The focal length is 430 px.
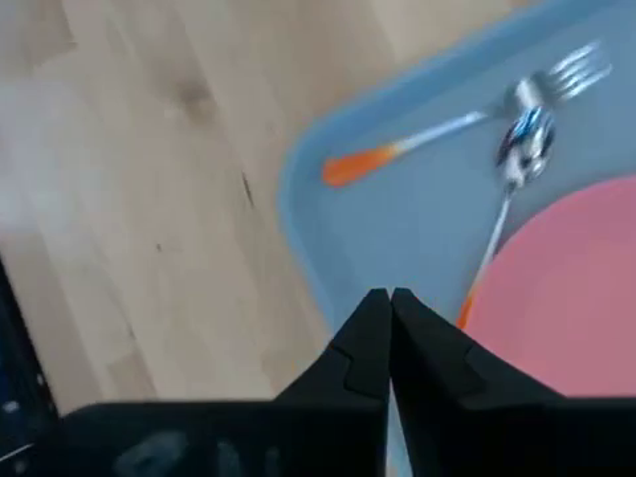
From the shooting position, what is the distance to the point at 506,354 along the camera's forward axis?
291 millimetres

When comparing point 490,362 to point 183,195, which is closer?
point 490,362

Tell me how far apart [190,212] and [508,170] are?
25.1 centimetres

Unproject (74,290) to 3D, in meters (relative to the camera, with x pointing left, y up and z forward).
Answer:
(0.211, -0.046, 0.388)

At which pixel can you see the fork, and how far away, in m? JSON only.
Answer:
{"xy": [461, 126], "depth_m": 0.308}

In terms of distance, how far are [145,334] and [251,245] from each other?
0.120 m

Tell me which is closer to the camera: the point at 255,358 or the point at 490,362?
the point at 490,362

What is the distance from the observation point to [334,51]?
334mm

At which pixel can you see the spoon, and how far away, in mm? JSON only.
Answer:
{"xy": [524, 141], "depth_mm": 298}

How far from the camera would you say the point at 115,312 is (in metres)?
0.377

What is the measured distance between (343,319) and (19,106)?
1.150 ft

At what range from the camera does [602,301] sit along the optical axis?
0.914 ft

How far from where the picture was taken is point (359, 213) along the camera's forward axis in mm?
324

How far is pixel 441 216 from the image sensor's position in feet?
1.021

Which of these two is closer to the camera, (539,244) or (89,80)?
(539,244)

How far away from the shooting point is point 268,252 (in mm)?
345

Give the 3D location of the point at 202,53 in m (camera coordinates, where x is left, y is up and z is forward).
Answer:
(0.095, 0.153, 0.362)

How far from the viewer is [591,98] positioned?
0.287 metres

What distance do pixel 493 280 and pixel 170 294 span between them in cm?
25.6
